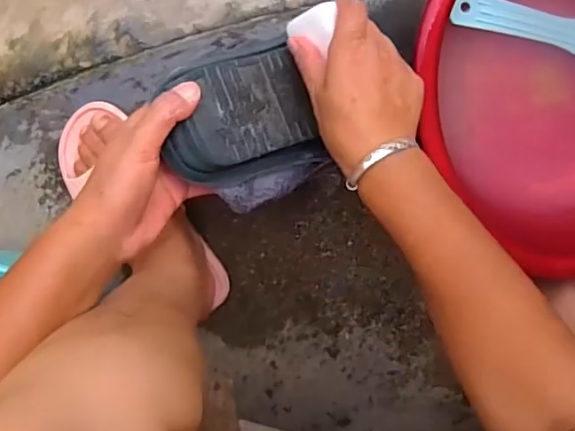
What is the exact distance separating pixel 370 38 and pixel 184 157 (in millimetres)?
162

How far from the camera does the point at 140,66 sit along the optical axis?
0.530 metres

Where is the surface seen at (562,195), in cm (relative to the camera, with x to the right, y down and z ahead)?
(29.3, -2.4, 53.3)

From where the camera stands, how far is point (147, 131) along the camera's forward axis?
13.44 inches

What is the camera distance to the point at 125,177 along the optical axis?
0.339 meters

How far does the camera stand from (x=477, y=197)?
0.537m

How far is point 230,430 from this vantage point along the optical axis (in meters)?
0.541

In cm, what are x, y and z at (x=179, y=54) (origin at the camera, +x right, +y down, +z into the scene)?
(-10.9, -16.5, 53.5)

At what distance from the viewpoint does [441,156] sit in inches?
17.72

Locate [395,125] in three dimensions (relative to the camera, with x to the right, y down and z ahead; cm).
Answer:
(7.7, -6.5, 38.3)

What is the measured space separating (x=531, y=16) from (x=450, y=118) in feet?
0.451

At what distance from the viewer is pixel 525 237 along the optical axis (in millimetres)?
533

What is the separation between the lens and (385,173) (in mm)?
362

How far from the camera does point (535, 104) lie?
1.752 ft
